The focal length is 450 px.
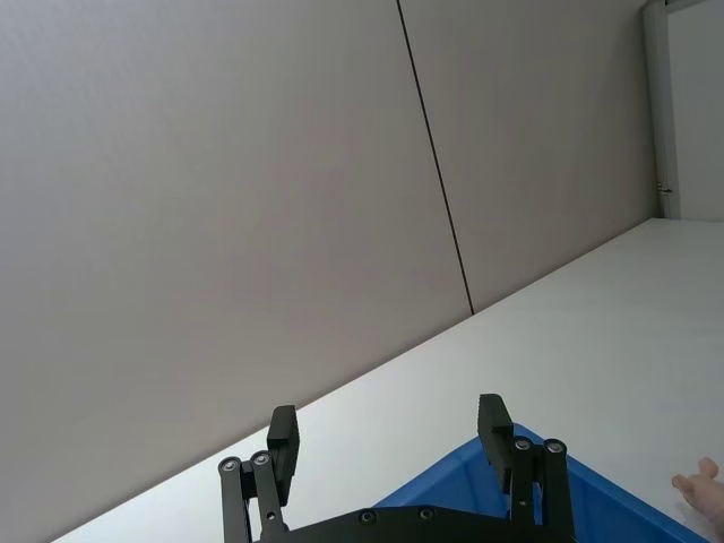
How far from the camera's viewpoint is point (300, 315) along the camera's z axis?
52.8 cm

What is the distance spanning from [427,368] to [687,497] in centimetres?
29.5

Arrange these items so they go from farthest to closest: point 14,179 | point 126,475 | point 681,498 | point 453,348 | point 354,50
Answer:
1. point 453,348
2. point 354,50
3. point 126,475
4. point 14,179
5. point 681,498

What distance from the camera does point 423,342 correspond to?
2.015 feet

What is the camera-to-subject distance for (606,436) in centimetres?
37.5

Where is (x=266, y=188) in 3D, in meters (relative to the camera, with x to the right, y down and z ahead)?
(-0.108, -0.084, 0.494)

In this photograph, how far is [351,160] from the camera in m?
0.535

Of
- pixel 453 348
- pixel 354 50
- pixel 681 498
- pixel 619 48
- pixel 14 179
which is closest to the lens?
pixel 681 498

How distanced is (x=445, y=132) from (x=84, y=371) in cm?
49.4

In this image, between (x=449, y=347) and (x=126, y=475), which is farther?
(x=449, y=347)

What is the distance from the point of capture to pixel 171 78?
44.0cm

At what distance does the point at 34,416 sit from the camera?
412 mm

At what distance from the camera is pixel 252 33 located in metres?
0.469

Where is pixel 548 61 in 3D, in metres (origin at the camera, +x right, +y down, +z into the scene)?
(0.263, -0.290, 0.633)

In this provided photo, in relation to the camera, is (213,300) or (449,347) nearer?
(213,300)

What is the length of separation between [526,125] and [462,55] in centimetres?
14.0

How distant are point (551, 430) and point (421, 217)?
0.298 meters

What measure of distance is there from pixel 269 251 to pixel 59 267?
201 mm

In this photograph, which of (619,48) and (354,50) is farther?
(619,48)

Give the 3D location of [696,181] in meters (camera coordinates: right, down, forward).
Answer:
(0.504, -0.126, 0.670)

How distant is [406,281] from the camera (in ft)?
1.933

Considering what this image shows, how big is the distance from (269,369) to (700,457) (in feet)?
1.336

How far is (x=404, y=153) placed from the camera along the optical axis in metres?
0.564
